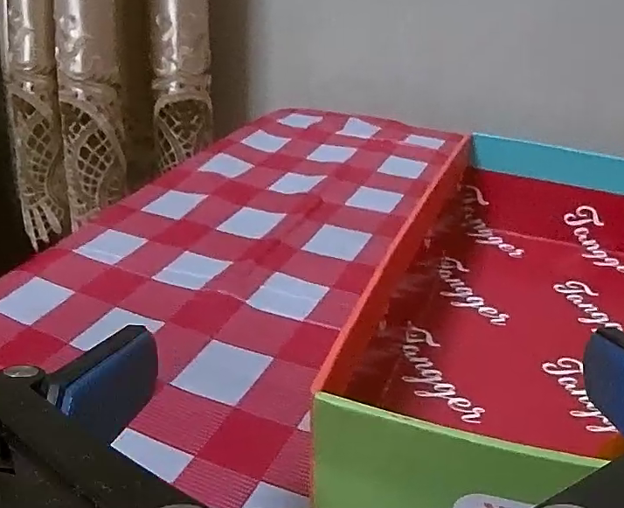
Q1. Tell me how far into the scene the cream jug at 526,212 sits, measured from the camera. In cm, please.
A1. I can't answer that: there isn't a cream jug in the photo.

Q2. Which of the spot at 160,323 and the spot at 313,190 is at the greater distance from the camera?
A2. the spot at 313,190

Q3. Estimate how far the spot at 213,505 lies from the spot at 73,176 in the physical scene. In cm, please.
A3. about 44.8 centimetres

Q4. Find a red-lined box. Give the pixel, then the depth in cm.
A4. 556,314, 29.7 centimetres

